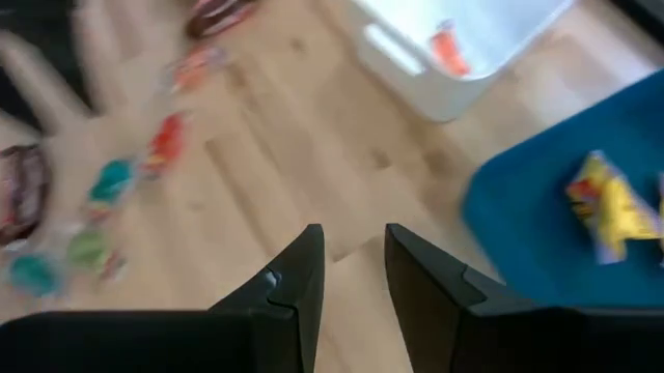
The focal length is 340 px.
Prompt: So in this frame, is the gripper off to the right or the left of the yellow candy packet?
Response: Left.

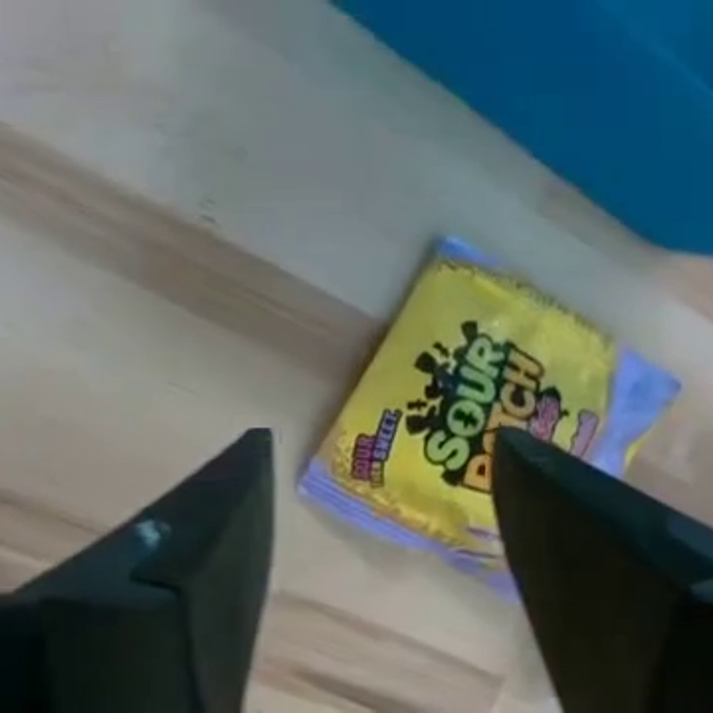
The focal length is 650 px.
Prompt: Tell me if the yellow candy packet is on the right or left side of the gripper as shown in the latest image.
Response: Right.

